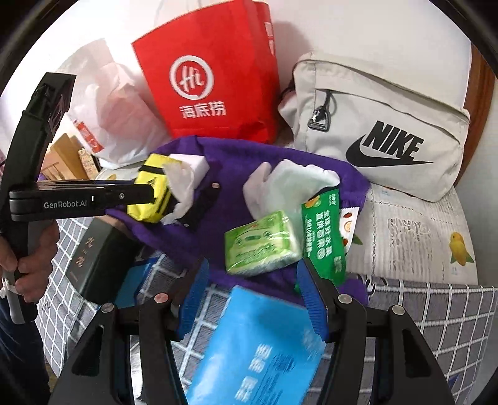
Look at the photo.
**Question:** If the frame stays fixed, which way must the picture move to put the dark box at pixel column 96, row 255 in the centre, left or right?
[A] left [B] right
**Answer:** B

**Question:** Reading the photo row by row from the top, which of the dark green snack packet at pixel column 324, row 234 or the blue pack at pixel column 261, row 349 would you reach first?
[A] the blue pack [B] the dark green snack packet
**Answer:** B

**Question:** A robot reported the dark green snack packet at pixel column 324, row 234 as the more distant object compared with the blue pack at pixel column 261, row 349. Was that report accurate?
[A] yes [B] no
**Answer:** A

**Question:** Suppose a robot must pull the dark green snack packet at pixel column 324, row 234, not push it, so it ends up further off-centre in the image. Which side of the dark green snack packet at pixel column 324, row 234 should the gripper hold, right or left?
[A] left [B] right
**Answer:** B

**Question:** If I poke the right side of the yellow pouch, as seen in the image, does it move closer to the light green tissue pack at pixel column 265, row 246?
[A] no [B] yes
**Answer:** A

